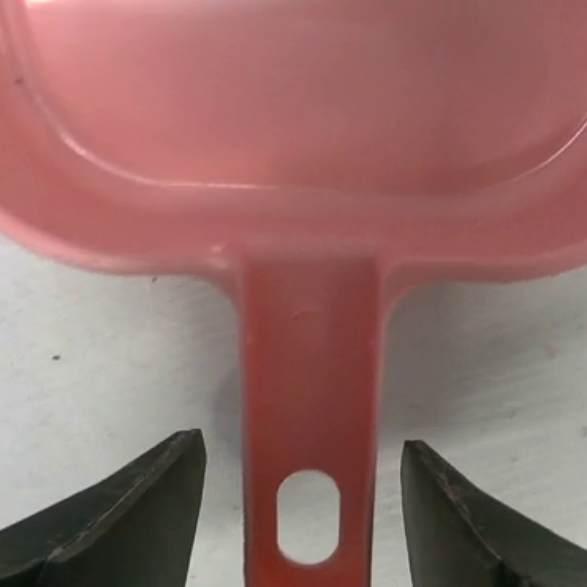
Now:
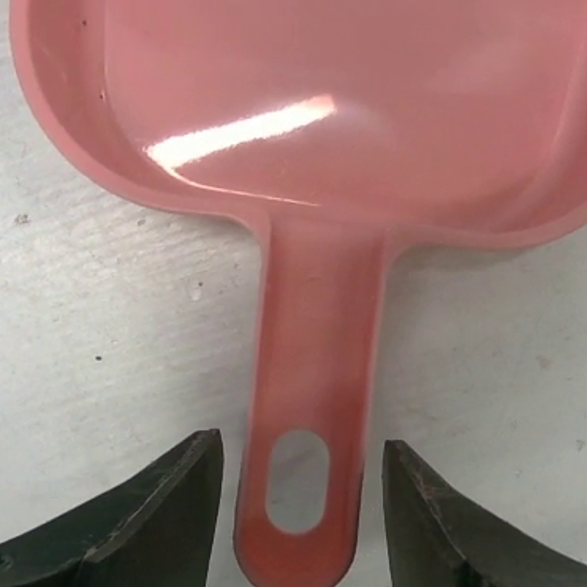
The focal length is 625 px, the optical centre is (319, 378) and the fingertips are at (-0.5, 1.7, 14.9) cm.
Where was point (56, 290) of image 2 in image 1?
out of view
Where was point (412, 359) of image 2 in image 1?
[399, 353]
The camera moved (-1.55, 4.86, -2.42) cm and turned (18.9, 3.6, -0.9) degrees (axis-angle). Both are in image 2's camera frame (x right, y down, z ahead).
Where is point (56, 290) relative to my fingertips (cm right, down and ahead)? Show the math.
In image 1: out of view, so can't triangulate
Estimated depth ≈ 16.4 cm
Right of the camera = (x - centre x) * depth / focal length = (56 - 319) * 16.4 / 625 = -6.9 cm
Down from the camera = (y - centre y) * depth / focal length = (290 - 378) * 16.4 / 625 = -2.3 cm
Offset = (right, down, depth) - fingertips = (-6.9, -2.3, 16.4) - (-0.5, 1.7, 14.9) = (-6.4, -4.0, 1.5) cm
Between the fingers? no
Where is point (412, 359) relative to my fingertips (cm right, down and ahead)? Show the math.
In image 1: (399, 353)
Lens distortion: small
Corrected for the turn = (399, 353) rotated by (-18.9, -3.6, 0.9) degrees = (360, 565)
Shift in y = 565 - 359 = 206 px
Pixels from centre = 565 - 378 = 187 px
Depth = (focal length * move down - pixels from centre * move ahead) / shift = (625 * 4.86 - 187 * (-2.42)) / 206 = (3037.5 - (-452.54)) / 206 = 3490.04 / 206 = 16.9 cm
Right of the camera = (x - centre x) * depth / focal length = (412 - 319) * 16.9 / 625 = 2.5 cm
Down from the camera = (y - centre y) * depth / focal length = (359 - 378) * 16.9 / 625 = -0.5 cm
Offset = (right, down, depth) - fingertips = (2.5, -0.5, 16.9) - (-0.5, 1.7, 14.9) = (3.0, -2.2, 2.0) cm
Between the fingers? no
